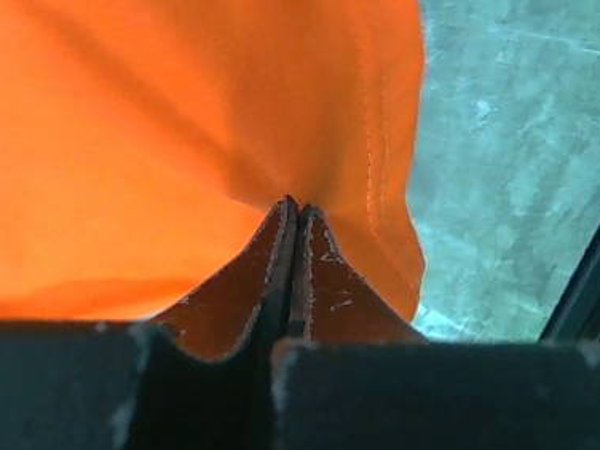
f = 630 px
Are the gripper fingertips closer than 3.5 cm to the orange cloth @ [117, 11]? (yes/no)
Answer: No.
